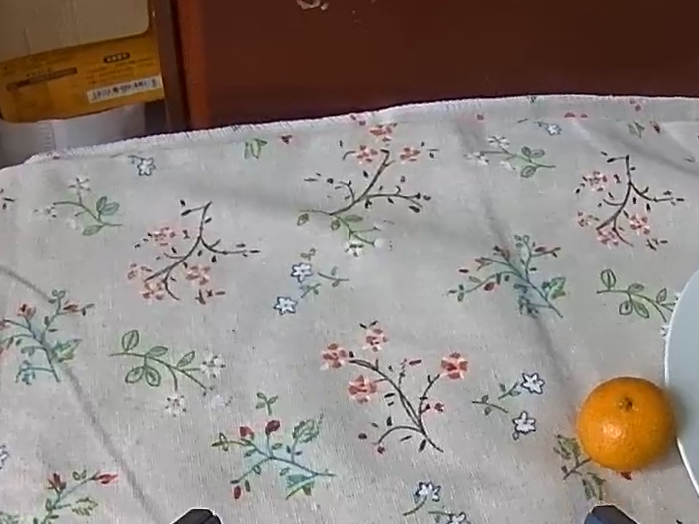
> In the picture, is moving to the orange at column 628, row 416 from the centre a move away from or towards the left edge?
away from
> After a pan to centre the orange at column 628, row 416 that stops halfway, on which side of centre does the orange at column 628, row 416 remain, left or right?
right
